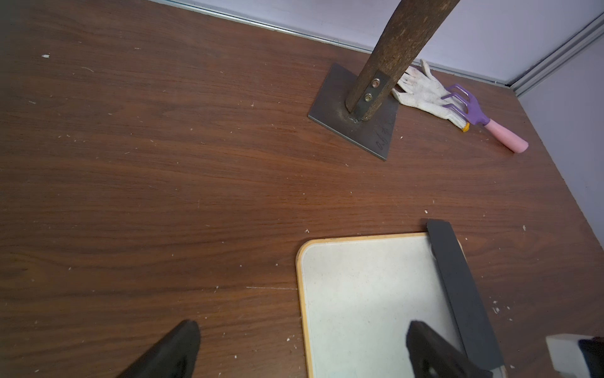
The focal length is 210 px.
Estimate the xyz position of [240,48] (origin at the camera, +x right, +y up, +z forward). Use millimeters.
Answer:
(-100, 229, 341)

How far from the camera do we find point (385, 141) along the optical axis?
0.34 meters

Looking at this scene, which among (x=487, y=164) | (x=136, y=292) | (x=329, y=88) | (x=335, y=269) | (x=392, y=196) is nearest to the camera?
(x=136, y=292)

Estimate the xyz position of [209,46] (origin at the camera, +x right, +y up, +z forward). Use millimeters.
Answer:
(-143, 222, 325)

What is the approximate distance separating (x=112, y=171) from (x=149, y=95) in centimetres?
10.4

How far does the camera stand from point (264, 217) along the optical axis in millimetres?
250

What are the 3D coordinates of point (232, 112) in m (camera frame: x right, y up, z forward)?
(-0.096, 0.113, 0.291)

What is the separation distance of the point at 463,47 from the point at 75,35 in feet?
2.28

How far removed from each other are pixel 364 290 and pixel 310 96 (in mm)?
278

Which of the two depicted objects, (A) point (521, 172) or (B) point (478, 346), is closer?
(B) point (478, 346)

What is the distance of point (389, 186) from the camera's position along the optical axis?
1.052 ft

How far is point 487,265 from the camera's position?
1.050 ft

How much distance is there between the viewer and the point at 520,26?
0.45 m

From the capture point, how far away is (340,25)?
0.40 meters

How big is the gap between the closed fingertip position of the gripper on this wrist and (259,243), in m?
0.15

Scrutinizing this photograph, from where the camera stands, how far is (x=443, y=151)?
0.39 metres

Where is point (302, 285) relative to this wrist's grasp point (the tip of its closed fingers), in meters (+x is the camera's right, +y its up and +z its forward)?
(0.001, -0.036, 0.136)

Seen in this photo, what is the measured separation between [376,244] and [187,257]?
22.0cm

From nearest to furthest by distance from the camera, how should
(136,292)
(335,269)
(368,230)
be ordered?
(136,292), (335,269), (368,230)

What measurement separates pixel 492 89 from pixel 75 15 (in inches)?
32.48

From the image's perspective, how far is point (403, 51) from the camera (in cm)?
24.5

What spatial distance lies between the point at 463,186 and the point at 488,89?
0.34 m

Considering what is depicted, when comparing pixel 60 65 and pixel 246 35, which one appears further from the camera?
pixel 246 35

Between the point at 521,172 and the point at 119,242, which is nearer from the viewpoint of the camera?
the point at 119,242

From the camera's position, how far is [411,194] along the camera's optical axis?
328 millimetres

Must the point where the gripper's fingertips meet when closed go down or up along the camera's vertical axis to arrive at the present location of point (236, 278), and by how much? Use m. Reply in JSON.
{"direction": "down", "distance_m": 0.025}

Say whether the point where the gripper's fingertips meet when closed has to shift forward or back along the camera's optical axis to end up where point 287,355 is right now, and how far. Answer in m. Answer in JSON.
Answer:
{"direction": "forward", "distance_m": 0.113}
